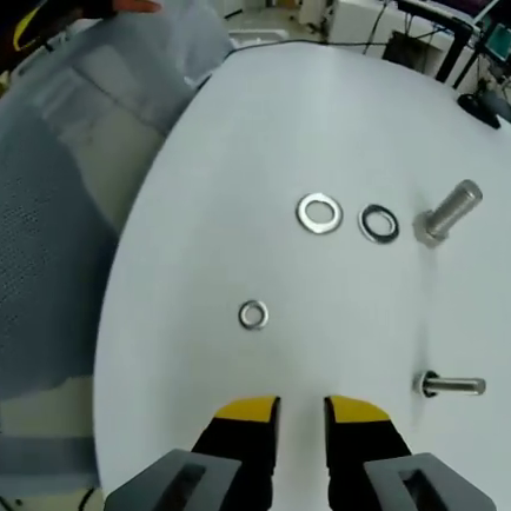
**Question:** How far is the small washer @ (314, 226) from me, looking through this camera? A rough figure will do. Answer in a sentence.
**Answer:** I'd estimate 18 cm.

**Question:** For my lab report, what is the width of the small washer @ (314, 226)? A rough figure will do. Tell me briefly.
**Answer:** Approximately 3 cm.

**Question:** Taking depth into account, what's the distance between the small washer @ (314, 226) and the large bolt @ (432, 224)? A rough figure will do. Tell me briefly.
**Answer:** Approximately 10 cm.

